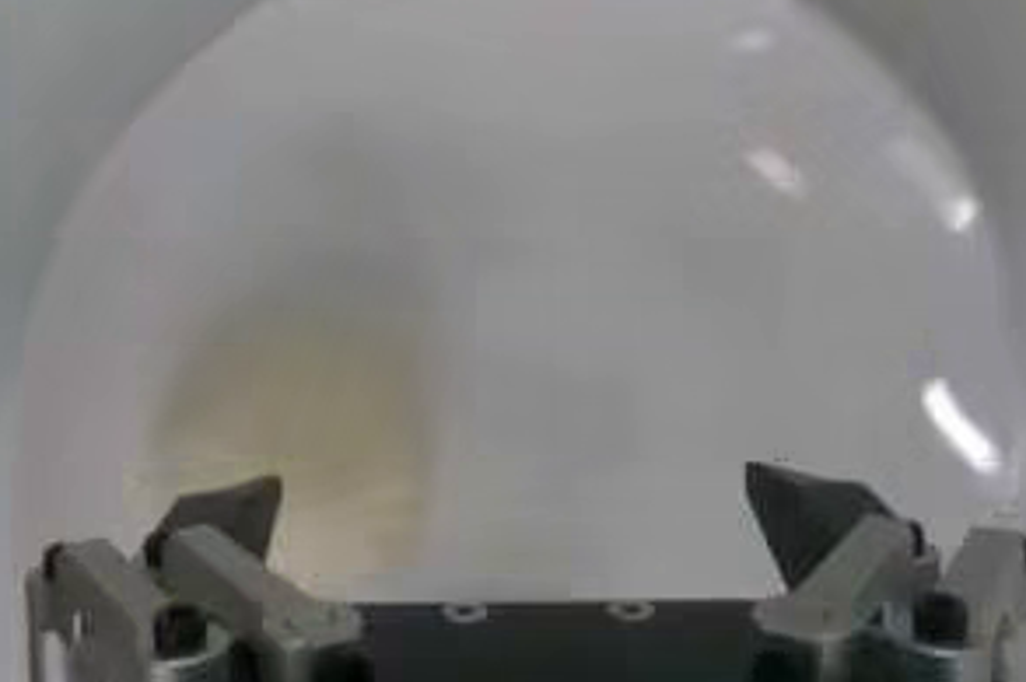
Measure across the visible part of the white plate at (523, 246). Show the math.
Physical span ≈ 28.3 cm
Edges: (54, 262), (996, 262)
Span in the image = 996 - 54 = 942 px
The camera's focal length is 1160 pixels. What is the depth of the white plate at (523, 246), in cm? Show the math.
Depth = focal length × physical span / span in the image = 1160 × 28.3 / 942 = 34.8 cm
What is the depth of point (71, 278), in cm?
32.2
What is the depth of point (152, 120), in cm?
32.4
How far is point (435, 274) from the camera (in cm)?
35.3
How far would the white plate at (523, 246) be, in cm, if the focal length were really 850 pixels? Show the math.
Depth = focal length × physical span / span in the image = 850 × 28.3 / 942 = 25.5 cm
